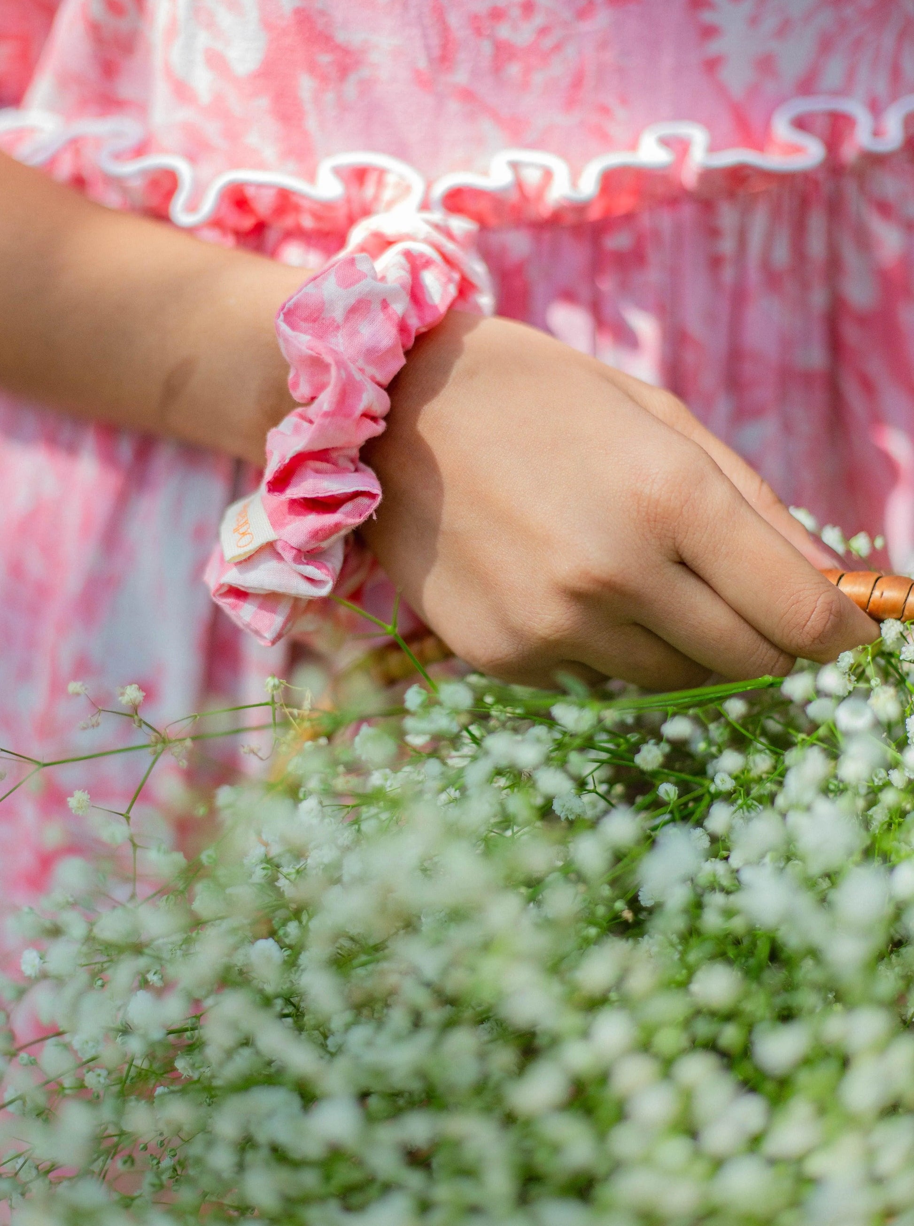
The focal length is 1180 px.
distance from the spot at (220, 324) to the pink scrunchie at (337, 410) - 5.7 cm
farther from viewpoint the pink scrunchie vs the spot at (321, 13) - The spot at (321, 13)
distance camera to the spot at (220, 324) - 31.4 cm
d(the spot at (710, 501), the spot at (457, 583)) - 6.9 cm
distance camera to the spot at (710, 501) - 26.5 cm
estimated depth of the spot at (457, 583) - 30.0 cm
